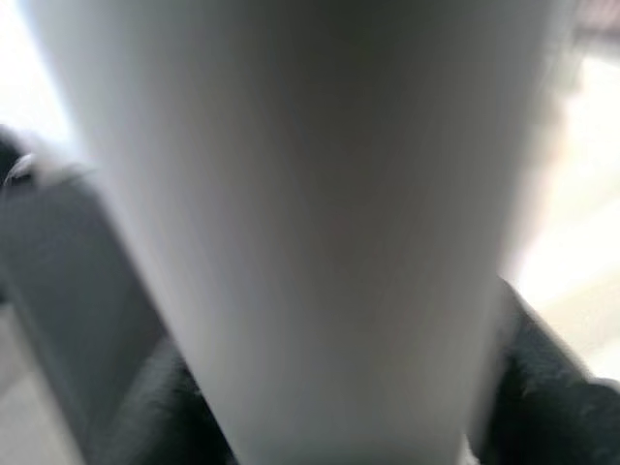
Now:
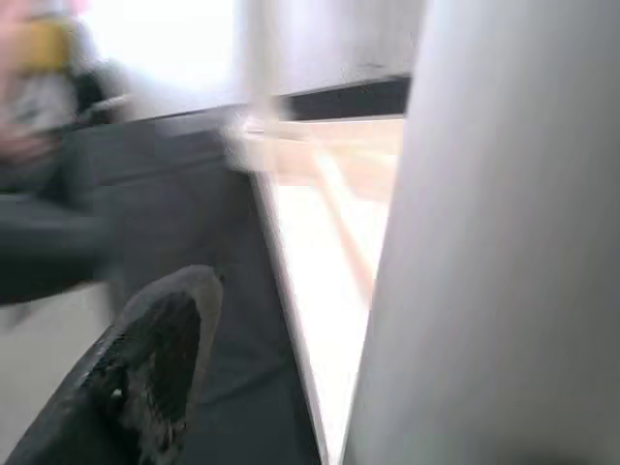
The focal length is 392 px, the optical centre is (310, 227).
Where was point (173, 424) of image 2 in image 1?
on the gripper
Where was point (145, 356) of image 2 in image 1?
on the gripper
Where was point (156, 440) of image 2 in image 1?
on the gripper
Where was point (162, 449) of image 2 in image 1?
on the gripper
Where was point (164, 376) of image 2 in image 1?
on the gripper
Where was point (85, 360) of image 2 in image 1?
on the gripper
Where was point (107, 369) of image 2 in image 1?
on the gripper
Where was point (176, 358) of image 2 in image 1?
on the gripper
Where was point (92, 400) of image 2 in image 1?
on the gripper
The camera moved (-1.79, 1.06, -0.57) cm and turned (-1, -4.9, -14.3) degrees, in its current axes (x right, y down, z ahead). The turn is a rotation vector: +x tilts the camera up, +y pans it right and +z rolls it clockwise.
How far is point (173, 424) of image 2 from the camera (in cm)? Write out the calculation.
Same point in image 1: it moves with the camera, so can't triangulate
Depth by eye ≈ 7.1 cm
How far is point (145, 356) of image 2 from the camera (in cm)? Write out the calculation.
Same point in image 1: it moves with the camera, so can't triangulate
Depth by eye ≈ 6.5 cm
